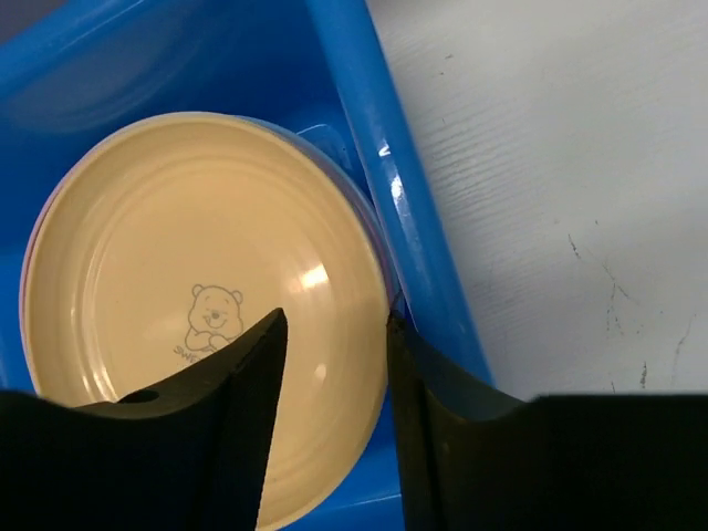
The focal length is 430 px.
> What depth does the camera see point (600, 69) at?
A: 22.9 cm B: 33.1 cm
A
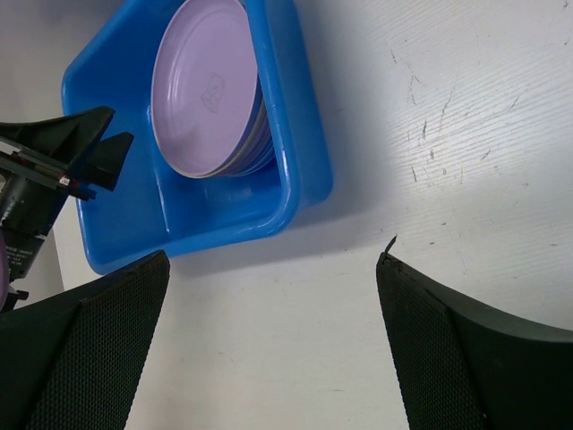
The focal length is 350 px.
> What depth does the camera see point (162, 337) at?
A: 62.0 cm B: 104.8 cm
A
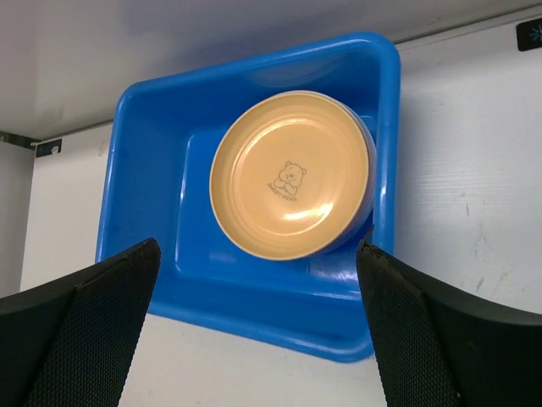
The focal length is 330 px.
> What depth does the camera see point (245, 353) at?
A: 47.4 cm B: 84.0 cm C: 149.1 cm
A
